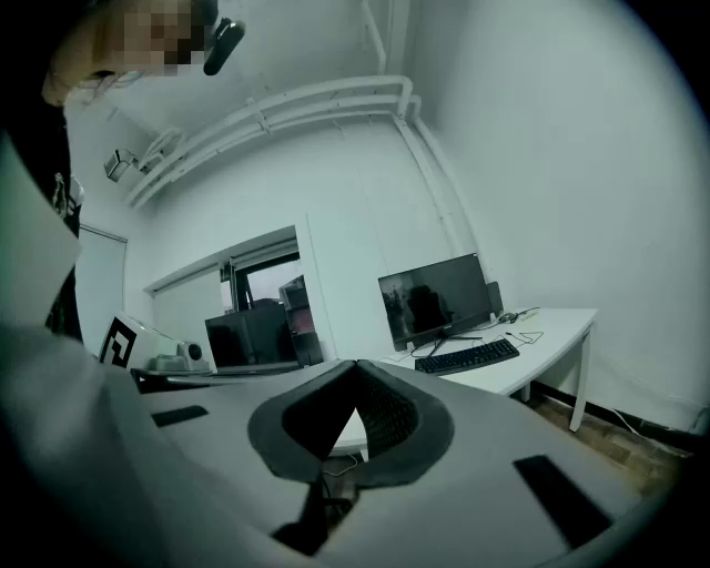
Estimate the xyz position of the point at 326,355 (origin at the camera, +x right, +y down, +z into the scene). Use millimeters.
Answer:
(-196, 518, 1075)

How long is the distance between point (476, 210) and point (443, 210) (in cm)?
30.1

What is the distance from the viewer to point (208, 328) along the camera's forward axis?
34.87 inches

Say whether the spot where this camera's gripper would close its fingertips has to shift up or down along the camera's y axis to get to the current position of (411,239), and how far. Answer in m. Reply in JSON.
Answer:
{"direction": "up", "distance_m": 0.347}

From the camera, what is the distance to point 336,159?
4.266ft

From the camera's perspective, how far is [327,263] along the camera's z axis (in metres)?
1.17

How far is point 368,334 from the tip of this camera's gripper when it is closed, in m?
1.04

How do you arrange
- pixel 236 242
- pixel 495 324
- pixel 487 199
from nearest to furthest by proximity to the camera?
pixel 495 324 < pixel 487 199 < pixel 236 242

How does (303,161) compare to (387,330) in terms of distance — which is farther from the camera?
(303,161)

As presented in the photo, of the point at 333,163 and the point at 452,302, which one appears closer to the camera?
the point at 452,302

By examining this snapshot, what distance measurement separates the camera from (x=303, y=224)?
121.2cm

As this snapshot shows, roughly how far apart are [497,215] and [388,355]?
1271mm

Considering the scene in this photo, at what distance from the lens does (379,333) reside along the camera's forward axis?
1095mm

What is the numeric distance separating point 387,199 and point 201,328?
2.12 metres

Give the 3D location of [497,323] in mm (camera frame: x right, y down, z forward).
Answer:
(896, 279, 861)

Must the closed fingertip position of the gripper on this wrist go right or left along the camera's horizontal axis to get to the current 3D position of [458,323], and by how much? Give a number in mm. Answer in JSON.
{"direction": "right", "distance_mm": 591}

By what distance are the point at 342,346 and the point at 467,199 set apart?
1.46m

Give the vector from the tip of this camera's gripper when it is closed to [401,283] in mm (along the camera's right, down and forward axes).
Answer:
(256, -30, 799)

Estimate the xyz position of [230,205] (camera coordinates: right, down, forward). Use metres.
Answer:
(-1.168, -0.685, 1.281)

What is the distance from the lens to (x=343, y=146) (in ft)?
4.33

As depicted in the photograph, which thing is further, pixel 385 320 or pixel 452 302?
pixel 385 320

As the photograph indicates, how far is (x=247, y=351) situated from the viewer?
2.788ft

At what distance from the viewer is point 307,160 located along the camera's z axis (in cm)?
131.1

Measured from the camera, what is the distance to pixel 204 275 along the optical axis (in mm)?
1375

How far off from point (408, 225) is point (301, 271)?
95.9 cm

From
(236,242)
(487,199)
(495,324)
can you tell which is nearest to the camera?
(495,324)

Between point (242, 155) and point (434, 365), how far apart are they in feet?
8.02
